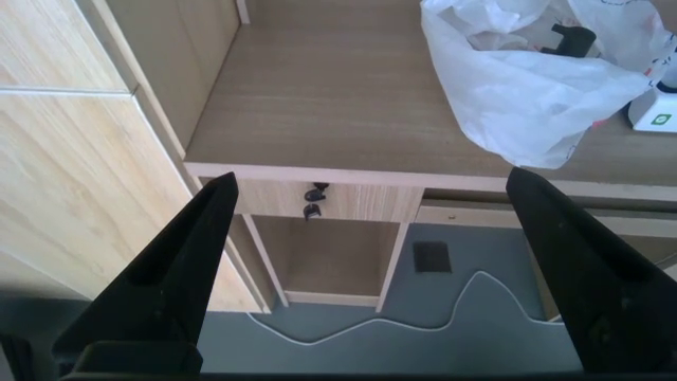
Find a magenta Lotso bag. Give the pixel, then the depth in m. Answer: I can't answer that: there isn't a magenta Lotso bag in the photo.
